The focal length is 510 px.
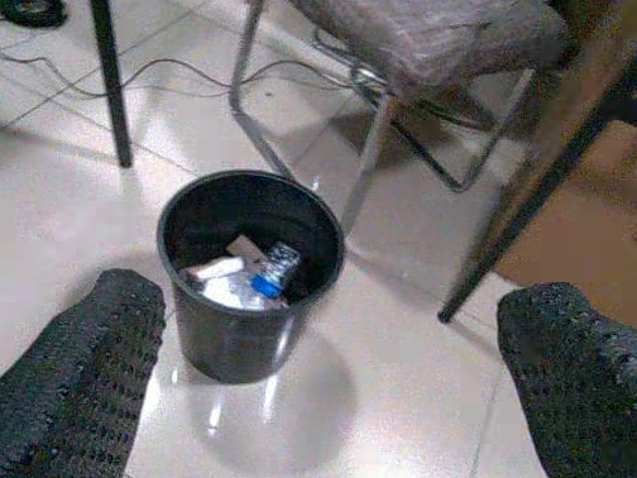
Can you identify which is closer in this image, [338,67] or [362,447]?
[362,447]

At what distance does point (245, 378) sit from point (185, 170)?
1.555 ft

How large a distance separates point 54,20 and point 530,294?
1449 millimetres

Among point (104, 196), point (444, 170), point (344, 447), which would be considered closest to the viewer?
point (344, 447)

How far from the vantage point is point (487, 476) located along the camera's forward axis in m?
0.776

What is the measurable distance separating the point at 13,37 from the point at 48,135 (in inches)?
14.27

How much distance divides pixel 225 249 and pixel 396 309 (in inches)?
12.94

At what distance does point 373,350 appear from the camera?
86.6cm

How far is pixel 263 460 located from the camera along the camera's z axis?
28.42 inches

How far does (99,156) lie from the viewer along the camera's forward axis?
1.016m

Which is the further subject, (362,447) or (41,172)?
(41,172)

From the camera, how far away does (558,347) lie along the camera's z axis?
0.271 ft

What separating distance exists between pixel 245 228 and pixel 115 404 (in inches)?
28.88

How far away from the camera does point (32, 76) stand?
1.124m

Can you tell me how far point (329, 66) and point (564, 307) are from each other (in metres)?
1.361

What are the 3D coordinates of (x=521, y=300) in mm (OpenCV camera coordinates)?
(38, 11, 96)

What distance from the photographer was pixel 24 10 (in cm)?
122.5

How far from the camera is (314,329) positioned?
868 mm

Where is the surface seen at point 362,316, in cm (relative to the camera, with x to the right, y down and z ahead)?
(7.7, 13.8, 90.3)

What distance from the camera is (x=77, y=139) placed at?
3.384 ft

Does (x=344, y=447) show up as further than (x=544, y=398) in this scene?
Yes

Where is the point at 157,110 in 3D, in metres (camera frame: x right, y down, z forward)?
(-0.360, -0.286, 1.132)

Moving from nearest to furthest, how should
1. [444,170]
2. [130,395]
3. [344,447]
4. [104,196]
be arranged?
[130,395] → [344,447] → [104,196] → [444,170]
